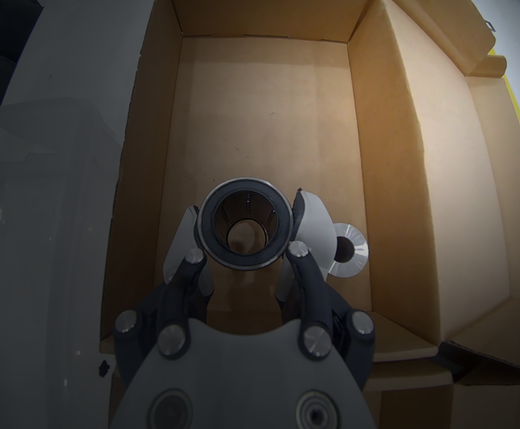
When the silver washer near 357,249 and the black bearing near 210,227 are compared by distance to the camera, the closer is the black bearing.
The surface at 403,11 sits 17.7 cm from the camera.
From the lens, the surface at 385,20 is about 16.4 cm away.
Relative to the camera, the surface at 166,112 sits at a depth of 19.5 cm.
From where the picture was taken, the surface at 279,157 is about 20.1 cm away.
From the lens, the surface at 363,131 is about 19.9 cm away.
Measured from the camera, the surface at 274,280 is 17.9 cm away.
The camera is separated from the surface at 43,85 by 22.1 cm.
